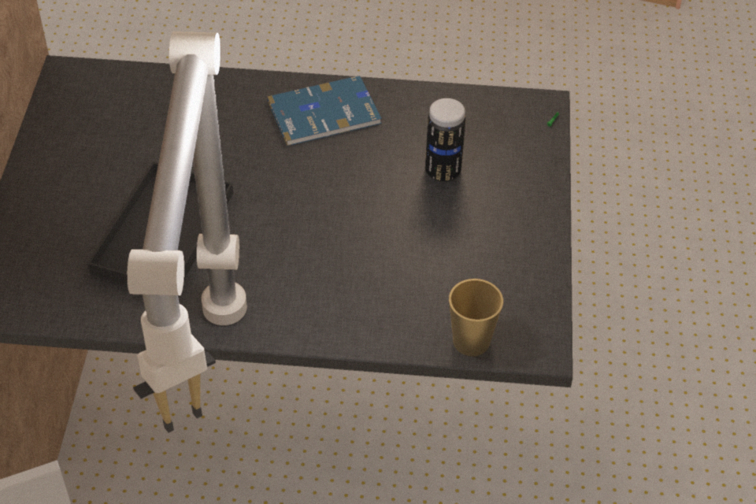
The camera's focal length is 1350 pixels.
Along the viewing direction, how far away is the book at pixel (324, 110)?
250 cm
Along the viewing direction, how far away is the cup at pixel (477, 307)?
216 cm
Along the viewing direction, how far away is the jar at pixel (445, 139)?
232 cm
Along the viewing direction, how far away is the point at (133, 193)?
234 cm
